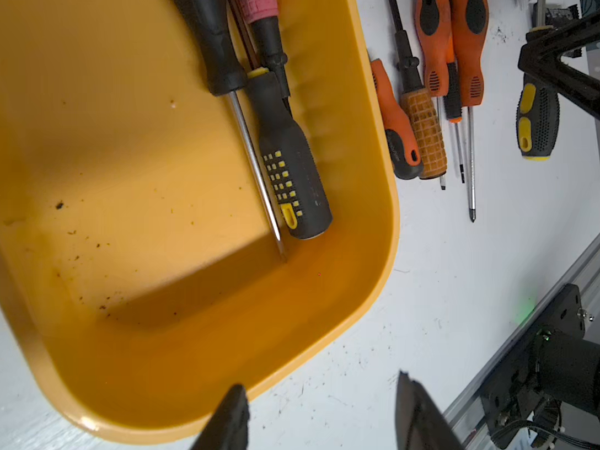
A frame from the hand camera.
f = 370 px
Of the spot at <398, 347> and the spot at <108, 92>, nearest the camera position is the spot at <108, 92>.
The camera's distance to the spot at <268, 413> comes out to 9.6 in.
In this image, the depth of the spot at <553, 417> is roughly 15.4 in.
